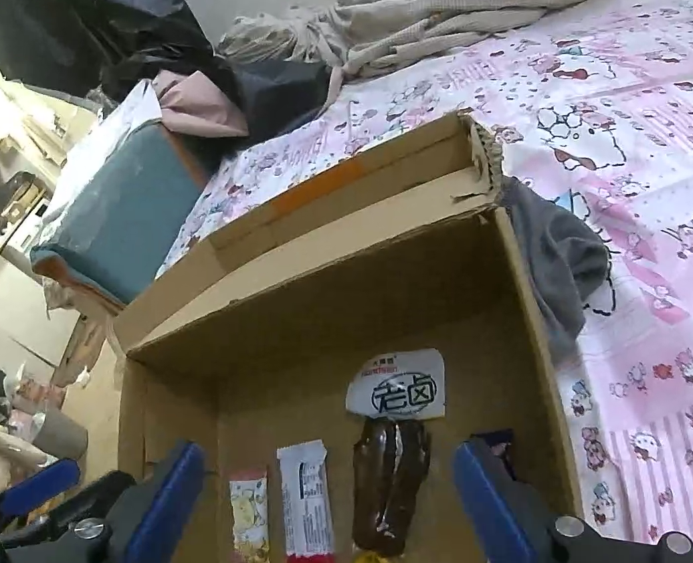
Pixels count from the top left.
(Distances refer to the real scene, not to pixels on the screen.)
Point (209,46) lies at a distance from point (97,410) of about 155.4 cm.
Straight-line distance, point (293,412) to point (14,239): 285.5 cm.
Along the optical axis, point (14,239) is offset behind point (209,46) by 111.0 cm.
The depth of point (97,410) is 155.7 cm.
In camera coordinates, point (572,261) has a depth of 26.4 cm.
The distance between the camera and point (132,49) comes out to 88.6 cm.
